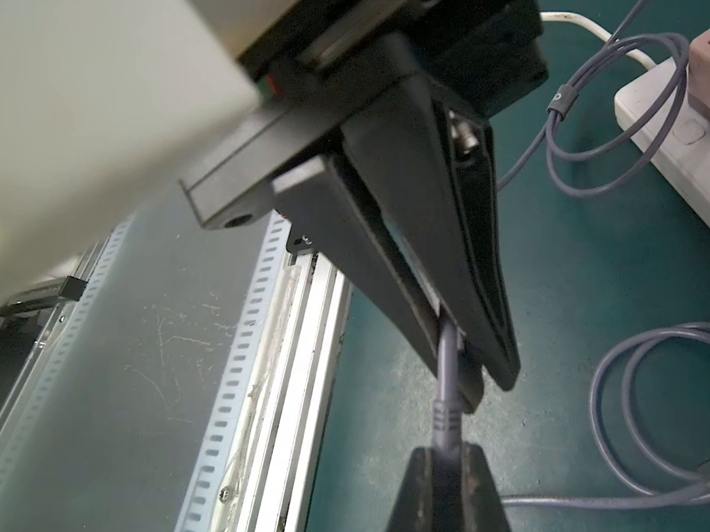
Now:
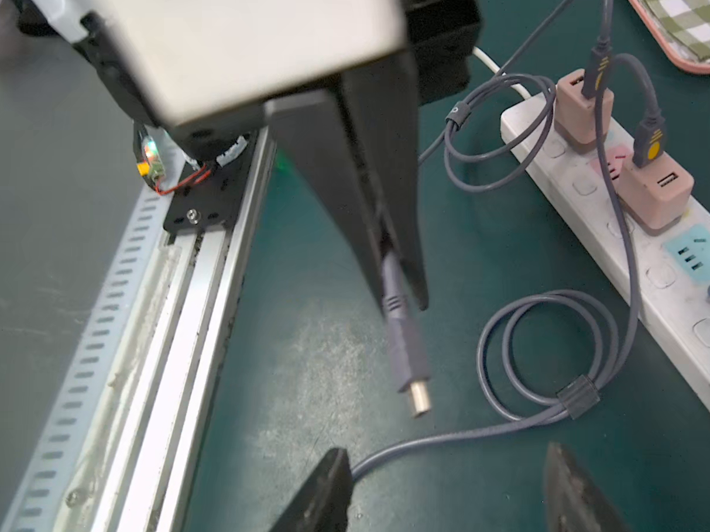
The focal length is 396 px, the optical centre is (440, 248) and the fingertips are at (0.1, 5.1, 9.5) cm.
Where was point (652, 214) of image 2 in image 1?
out of view
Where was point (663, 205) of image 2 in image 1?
out of view
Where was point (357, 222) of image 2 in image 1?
[398, 297]
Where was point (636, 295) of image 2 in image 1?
out of view
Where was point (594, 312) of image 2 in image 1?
out of view
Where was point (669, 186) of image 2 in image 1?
out of view
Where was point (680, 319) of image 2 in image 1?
out of view
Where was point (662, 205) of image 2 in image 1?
out of view
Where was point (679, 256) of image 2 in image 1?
out of view
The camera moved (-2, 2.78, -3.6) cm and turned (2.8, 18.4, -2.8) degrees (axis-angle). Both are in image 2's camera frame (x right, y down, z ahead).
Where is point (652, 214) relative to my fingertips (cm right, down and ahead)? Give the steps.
Match in image 1: out of view, so can't triangulate
Depth ≈ 25.8 cm
Right of the camera ≈ 13.8 cm
Down from the camera ≈ -2.0 cm
Offset = (right, down, depth) − fingertips = (13.8, -2.0, 25.8) − (0.1, 5.1, 9.5) = (13.7, -7.1, 16.3) cm
If I closed now, would that point be between the fingertips? no
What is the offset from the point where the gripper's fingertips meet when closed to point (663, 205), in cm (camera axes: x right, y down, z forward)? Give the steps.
Match in image 1: out of view, so can't triangulate
Depth ≈ 24.9 cm
Right of the camera ≈ 14.0 cm
Down from the camera ≈ -2.5 cm
Offset = (right, down, depth) − fingertips = (14.0, -2.5, 24.9) − (0.1, 5.1, 9.5) = (13.9, -7.6, 15.4) cm
If I closed now, would that point be between the fingertips? no
